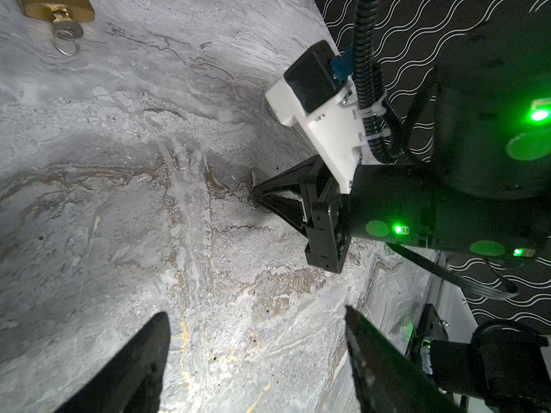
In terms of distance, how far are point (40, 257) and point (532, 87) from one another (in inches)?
10.19

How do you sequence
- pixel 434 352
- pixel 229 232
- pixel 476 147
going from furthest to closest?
1. pixel 434 352
2. pixel 229 232
3. pixel 476 147

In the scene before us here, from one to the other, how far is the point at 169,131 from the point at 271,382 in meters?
0.24

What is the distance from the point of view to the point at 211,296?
20.4 centimetres

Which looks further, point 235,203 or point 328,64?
point 235,203

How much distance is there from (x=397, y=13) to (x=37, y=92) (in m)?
0.66

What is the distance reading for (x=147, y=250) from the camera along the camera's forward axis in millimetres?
179

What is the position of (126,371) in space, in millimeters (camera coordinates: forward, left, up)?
(69, 45, -47)

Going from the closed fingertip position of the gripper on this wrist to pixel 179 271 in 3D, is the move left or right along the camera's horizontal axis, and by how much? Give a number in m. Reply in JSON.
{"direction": "left", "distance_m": 0.074}

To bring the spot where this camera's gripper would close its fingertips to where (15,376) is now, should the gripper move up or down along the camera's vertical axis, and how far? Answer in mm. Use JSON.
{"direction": "down", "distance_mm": 42}

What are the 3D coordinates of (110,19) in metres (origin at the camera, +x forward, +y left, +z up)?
(0.204, 0.160, 0.170)

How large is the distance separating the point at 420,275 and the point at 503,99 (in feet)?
1.57

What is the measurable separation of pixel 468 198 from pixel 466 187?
0.070 feet

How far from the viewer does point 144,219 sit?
7.17 inches

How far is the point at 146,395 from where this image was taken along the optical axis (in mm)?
83

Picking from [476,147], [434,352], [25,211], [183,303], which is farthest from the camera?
[434,352]

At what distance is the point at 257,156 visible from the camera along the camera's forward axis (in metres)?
0.29

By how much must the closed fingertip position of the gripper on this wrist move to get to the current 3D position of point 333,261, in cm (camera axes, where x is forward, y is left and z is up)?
(8.7, -5.1, 0.7)

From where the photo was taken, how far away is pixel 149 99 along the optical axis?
8.28 inches

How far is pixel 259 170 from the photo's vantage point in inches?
11.07

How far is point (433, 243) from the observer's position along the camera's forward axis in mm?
163

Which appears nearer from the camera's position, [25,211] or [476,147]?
[476,147]

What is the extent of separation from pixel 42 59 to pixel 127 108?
0.06m

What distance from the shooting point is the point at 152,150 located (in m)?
0.20

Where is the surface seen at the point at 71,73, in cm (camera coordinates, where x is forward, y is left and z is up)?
(17.1, 16.7, 10.2)

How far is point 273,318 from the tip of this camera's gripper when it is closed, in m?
0.16

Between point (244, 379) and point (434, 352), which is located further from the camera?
point (434, 352)
